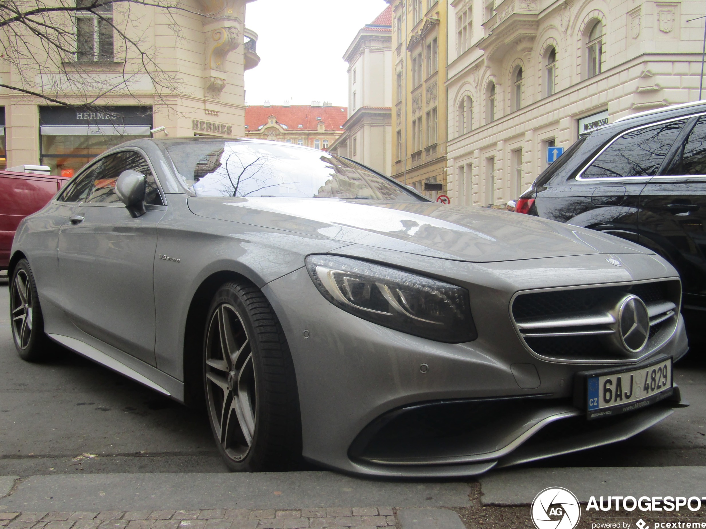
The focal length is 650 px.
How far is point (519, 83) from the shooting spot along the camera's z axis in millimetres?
25575

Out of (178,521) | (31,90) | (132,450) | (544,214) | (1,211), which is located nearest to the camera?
(178,521)

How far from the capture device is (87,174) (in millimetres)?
4201

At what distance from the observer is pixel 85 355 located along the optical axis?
11.1 ft

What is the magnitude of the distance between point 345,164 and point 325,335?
79.7 inches

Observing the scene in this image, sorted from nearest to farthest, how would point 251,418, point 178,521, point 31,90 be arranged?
point 178,521 → point 251,418 → point 31,90

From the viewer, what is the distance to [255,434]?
2.14 meters

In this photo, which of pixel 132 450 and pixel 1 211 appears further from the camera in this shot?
pixel 1 211

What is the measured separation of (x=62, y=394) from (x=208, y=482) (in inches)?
78.0

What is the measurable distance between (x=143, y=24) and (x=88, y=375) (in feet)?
54.8

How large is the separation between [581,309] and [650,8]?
1746cm

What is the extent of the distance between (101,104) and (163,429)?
17.8 meters

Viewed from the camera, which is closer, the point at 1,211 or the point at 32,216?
the point at 32,216

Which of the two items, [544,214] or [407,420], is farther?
[544,214]

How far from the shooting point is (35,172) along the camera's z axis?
12.9 m

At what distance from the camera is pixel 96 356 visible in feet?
10.9

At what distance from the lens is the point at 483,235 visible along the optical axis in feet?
7.72

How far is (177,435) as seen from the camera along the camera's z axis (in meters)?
2.91

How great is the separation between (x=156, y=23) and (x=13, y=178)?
9.05 m

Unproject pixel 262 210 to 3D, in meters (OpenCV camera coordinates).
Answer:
(-0.36, -0.21, 2.55)

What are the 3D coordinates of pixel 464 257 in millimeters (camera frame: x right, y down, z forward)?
(357, -23, 2076)

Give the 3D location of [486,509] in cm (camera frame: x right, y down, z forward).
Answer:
(37, 69, 182)

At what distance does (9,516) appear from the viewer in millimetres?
1838
